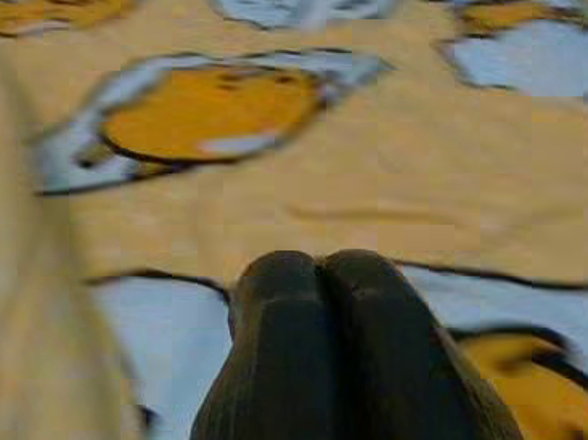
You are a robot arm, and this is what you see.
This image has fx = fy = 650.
**Question:** How much further from the lens than the surface at (61, 212) is the surface at (55, 20)?
1) 5.9 cm 2) 21.2 cm 3) 9.1 cm 4) 13.9 cm
**Answer:** 2

**Question:** Which has the lower depth value, the surface at (44, 130) or the surface at (360, 5)?
1) the surface at (360, 5) 2) the surface at (44, 130)
**Answer:** 2

**Question:** distance from camera to the surface at (124, 368)?
1) 51.8 cm 2) 24.9 cm 3) 5.8 cm 4) 12.0 cm
**Answer:** 2

**Question:** What's the z-distance of the surface at (579, 397) from the camera?
1) 24.6 cm 2) 38.9 cm
**Answer:** 1

**Question:** How far from the camera would you say the surface at (397, 81) is?
1) 9.7 cm 2) 26.3 cm 3) 43.4 cm 4) 16.0 cm
**Answer:** 3

**Question:** Find the distance between the surface at (124, 368) and the surface at (397, 81).
1) 27.3 cm 2) 40.6 cm
**Answer:** 1

